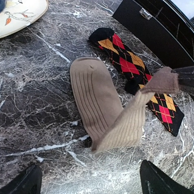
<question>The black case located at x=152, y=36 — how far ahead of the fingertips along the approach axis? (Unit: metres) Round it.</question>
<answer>0.27 m forward.</answer>
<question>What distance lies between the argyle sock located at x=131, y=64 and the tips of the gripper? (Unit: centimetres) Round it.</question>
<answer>It measures 23 cm.</answer>
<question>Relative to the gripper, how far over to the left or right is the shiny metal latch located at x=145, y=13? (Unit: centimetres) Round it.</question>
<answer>Around 13 cm right.</answer>
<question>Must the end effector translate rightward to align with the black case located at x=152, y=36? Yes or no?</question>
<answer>Yes.</answer>
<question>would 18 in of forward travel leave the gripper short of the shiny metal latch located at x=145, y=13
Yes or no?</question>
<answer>No.</answer>
